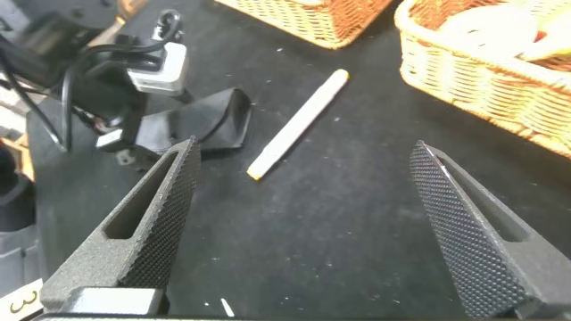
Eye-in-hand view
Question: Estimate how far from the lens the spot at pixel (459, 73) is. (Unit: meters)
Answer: 0.228 meters

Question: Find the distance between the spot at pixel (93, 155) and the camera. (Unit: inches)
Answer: 18.2 inches

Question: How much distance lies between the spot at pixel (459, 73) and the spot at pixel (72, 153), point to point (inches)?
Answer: 22.4 inches

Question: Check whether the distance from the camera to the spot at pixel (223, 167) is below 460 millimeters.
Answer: yep

